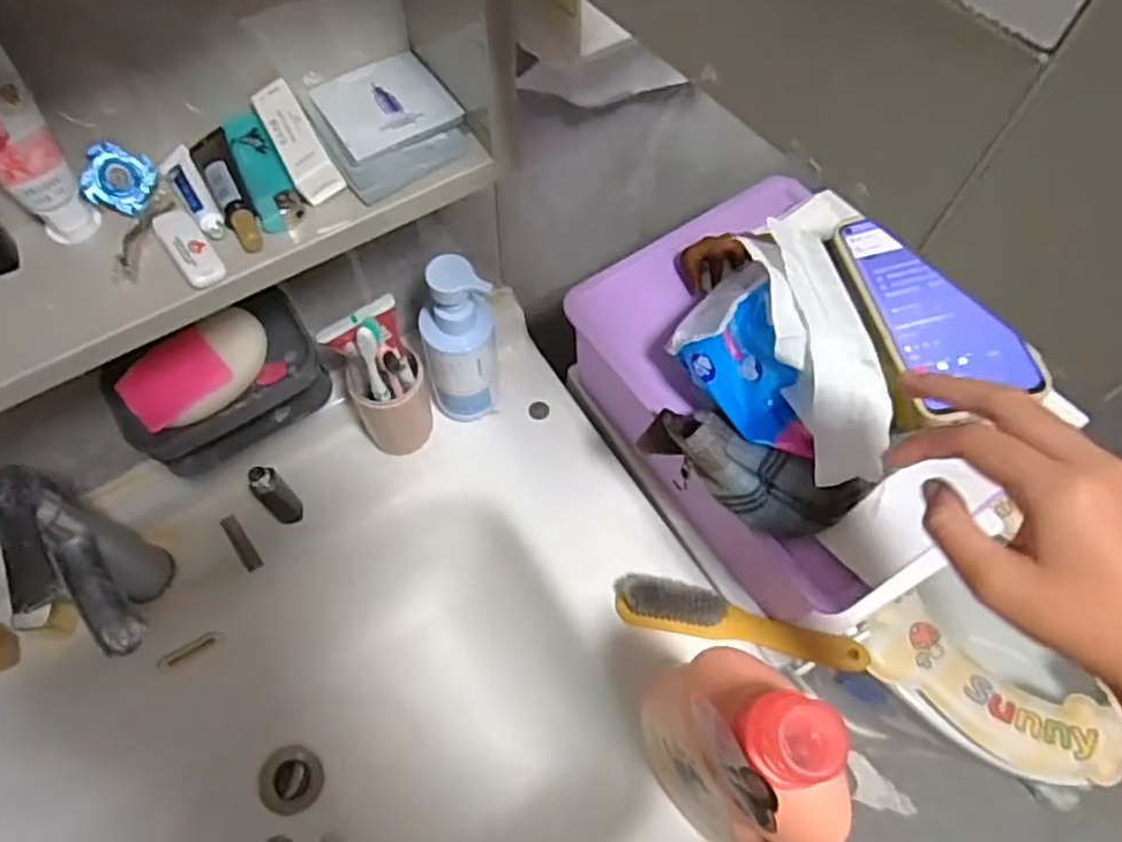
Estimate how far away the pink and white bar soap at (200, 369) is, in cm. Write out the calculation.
Edges: (126, 408), (267, 337)
True size across the line of sight ≈ 9.8 cm
Size in the image = √((267 − 126)² + (408 − 337)²) = 158 px
Focal length ≈ 730 px
Depth = focal length × true size ÷ size in the image = 730 × 9.8 ÷ 158 = 45.3 cm
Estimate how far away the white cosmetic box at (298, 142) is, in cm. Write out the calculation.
Edges: (263, 87), (329, 199)
True size across the line of sight ≈ 6.7 cm
Size in the image = √((329 − 263)² + (199 − 87)²) = 130 px
Depth = focal length × true size ÷ size in the image = 730 × 6.7 ÷ 130 = 37.6 cm
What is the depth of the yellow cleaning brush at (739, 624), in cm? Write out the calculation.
Edges: (614, 594), (865, 648)
True size across the line of sight ≈ 19.7 cm
Size in the image = √((865 − 614)² + (648 − 594)²) = 257 px
Depth = focal length × true size ÷ size in the image = 730 × 19.7 ÷ 257 = 56.0 cm
